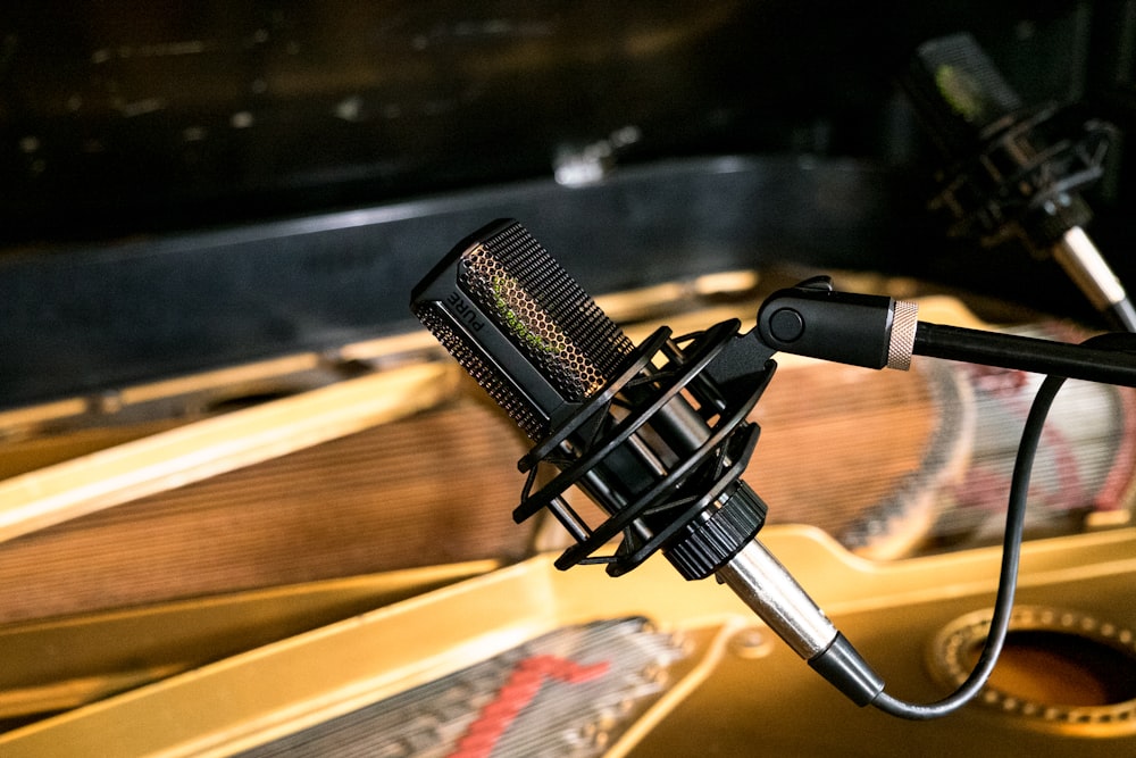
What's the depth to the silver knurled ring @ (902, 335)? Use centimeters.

50.4 cm

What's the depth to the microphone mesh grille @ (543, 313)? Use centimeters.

53.2 cm

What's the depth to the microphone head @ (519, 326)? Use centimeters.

52.3 cm

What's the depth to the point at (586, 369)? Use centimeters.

53.3 cm

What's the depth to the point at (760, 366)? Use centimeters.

52.7 cm

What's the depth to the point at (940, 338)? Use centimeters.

50.3 cm

